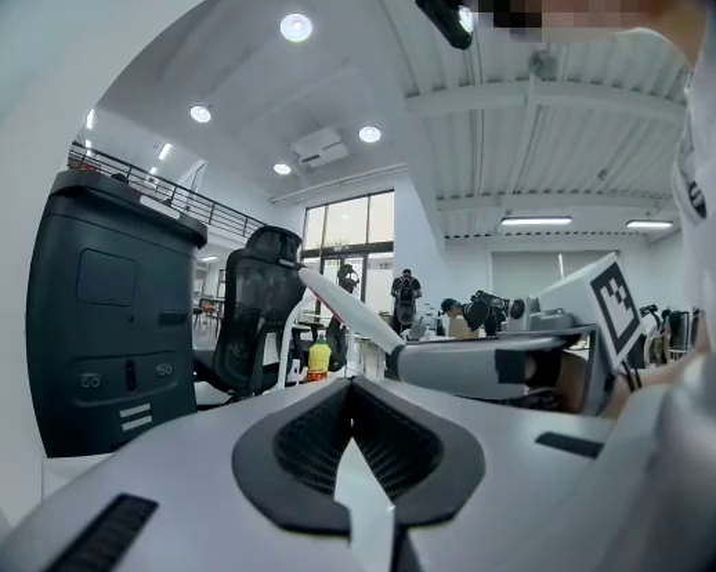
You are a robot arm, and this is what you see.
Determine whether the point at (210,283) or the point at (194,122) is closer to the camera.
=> The closer one is the point at (194,122).
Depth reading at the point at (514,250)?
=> It's about 4.12 meters away.
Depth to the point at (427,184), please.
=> That's 2.51 meters.
